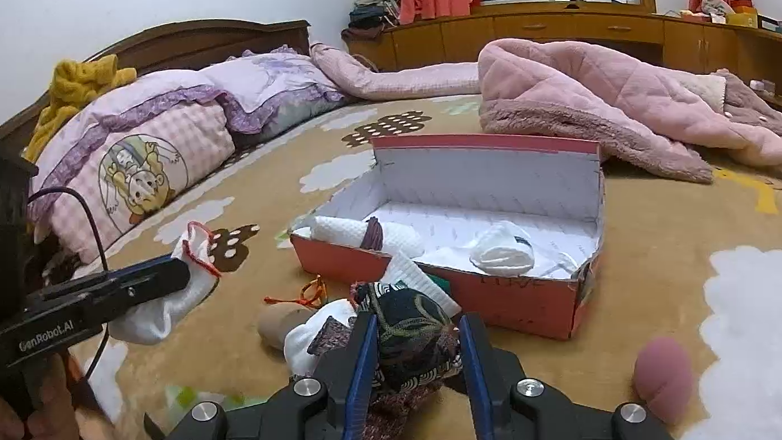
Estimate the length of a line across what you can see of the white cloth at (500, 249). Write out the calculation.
Actual size: about 3.7 cm
Edges: (482, 234), (528, 271)
Size in the image = sqrt((528 - 482)^2 + (271 - 234)^2) = 59 px
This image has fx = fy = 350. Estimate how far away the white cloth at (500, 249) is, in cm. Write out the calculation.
Distance = focal length * actual size / size in the image = 350 * 3.7 / 59 = 21.9 cm
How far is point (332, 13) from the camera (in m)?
2.184
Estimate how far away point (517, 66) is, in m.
0.475
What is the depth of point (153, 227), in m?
0.616
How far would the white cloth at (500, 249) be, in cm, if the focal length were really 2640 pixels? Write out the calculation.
Distance = focal length * actual size / size in the image = 2640 * 3.7 / 59 = 165.6 cm
